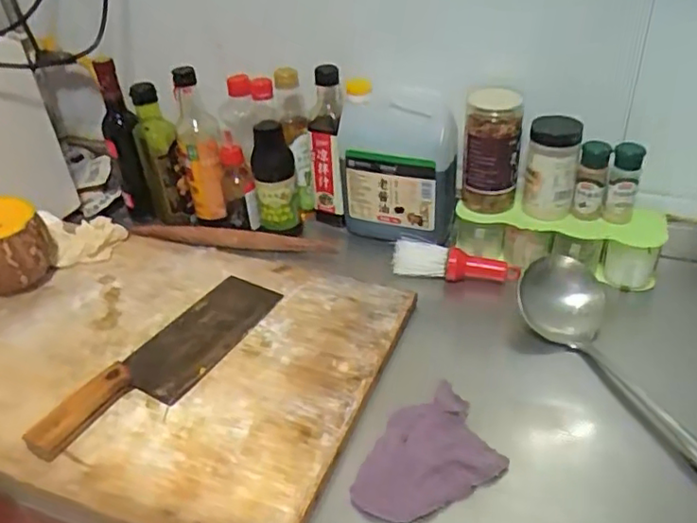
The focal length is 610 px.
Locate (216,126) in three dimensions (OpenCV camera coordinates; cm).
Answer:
(-19.7, -20.2, 91.3)

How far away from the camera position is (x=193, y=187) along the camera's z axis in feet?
3.09

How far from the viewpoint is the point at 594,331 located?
2.416 ft

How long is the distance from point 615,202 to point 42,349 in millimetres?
741

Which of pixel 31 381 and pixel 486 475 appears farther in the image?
pixel 31 381

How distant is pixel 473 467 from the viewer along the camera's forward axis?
1.948 feet

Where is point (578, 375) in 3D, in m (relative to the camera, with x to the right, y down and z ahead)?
(0.263, 0.131, 0.687)

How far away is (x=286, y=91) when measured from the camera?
898 millimetres

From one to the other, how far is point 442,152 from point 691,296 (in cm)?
38.1

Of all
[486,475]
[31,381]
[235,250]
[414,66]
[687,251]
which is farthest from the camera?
[414,66]

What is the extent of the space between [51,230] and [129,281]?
15.0cm

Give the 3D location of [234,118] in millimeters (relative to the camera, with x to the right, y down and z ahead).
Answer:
(-166, -207, 888)

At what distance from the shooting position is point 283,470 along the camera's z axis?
0.60 m

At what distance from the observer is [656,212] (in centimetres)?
80.2

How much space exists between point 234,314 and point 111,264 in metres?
0.22

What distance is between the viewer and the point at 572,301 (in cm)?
73.7

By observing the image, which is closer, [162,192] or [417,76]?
[162,192]

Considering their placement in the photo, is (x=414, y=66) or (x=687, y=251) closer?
(x=687, y=251)

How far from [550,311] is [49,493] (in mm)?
585

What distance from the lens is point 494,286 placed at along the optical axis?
825mm

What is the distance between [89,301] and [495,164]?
1.888ft

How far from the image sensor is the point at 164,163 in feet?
3.03

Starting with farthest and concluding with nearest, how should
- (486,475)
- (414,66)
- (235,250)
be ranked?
(414,66) > (235,250) > (486,475)
